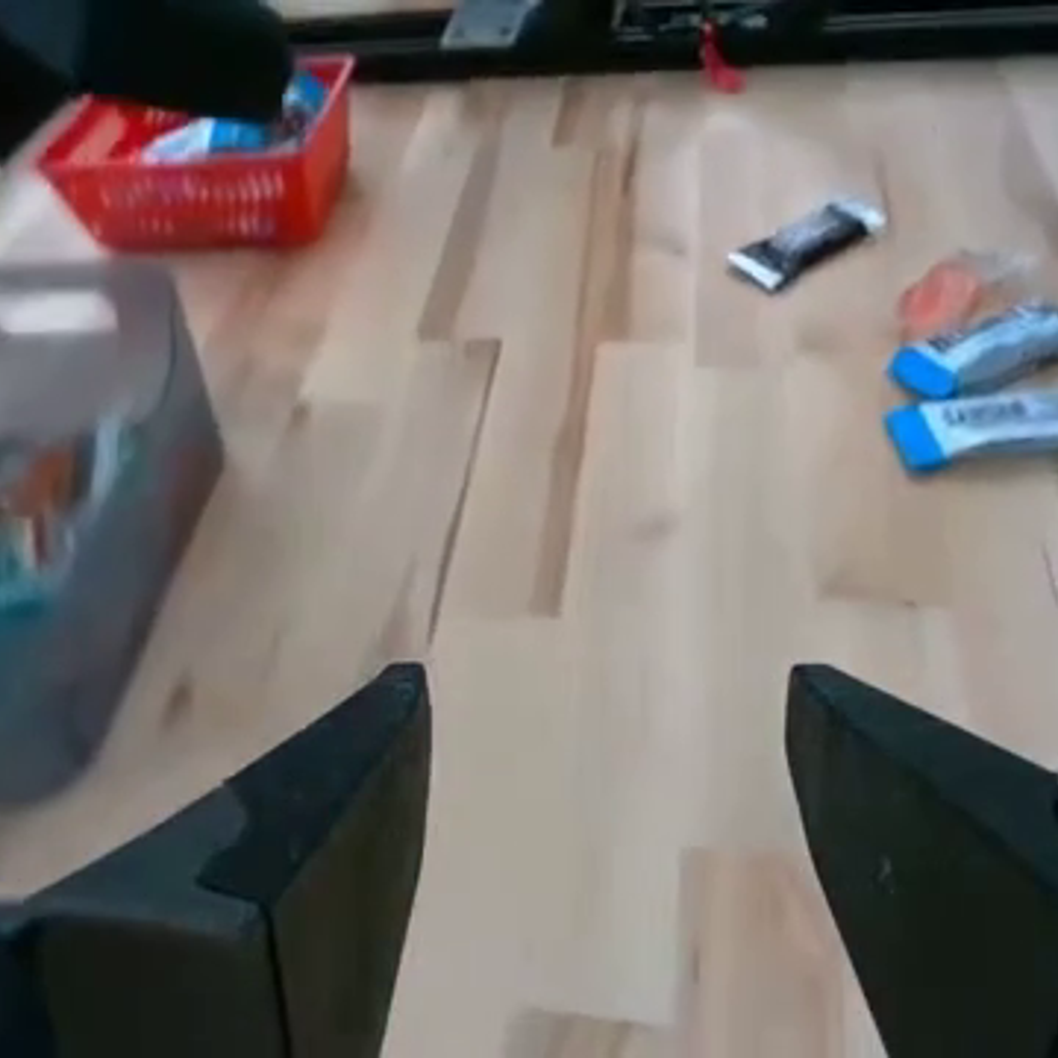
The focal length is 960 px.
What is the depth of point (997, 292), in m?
0.43
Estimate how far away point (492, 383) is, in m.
0.42
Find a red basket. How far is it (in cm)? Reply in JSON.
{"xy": [233, 201], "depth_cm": 49.3}
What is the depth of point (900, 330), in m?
0.41
